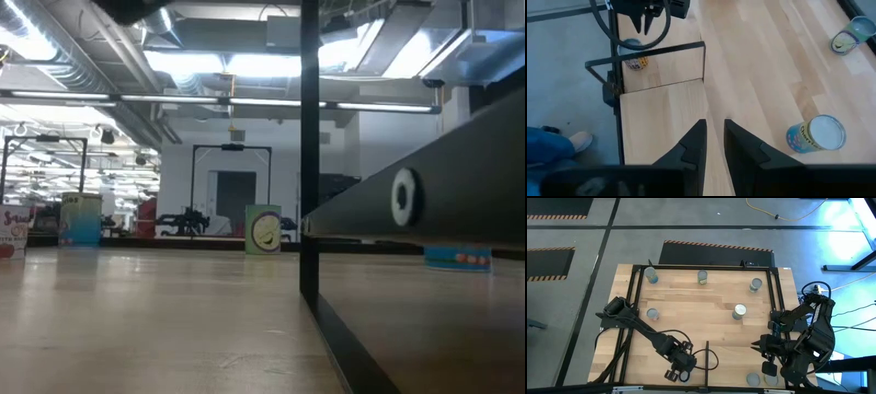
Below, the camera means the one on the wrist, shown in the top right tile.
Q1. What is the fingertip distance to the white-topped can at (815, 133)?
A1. 0.308m.

